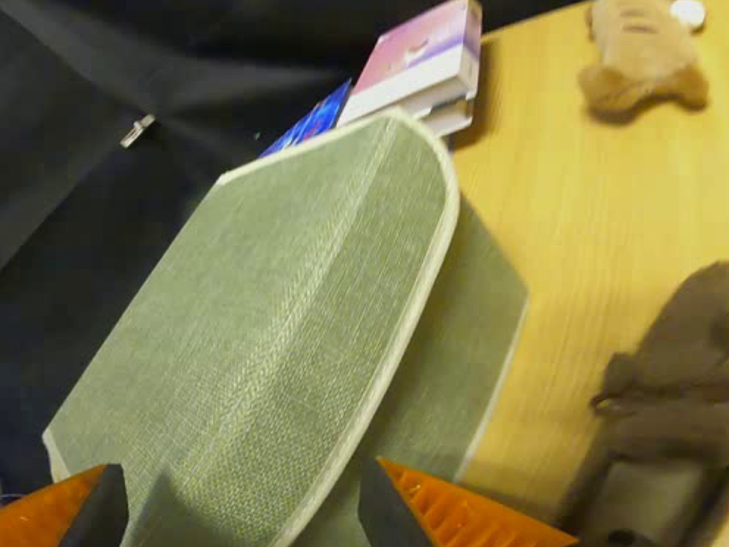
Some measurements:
The spot at (588, 0) has a depth from the camera of 0.555 metres.
The z-distance from the camera to the sage-green woven-fabric storage box seen at (451, 344) is 0.260 metres.
The distance between the camera and the spot at (299, 72) comes out to 0.913 metres.
The spot at (446, 312) is at a depth of 0.253 metres.
Along the camera's viewing axis, the spot at (413, 438) is 0.239 metres out.
Along the camera's viewing axis, the spot at (303, 38) is 0.815 metres out.
From the viewpoint of this photo, the spot at (587, 421) is 0.252 metres away.
The estimated depth of the spot at (207, 428) from the camera is 0.161 metres.
